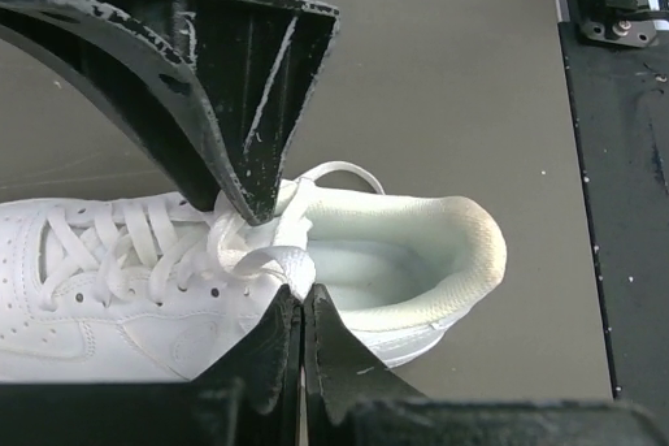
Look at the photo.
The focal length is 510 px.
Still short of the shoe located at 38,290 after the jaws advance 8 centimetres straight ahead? nope
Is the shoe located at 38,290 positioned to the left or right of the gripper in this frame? left
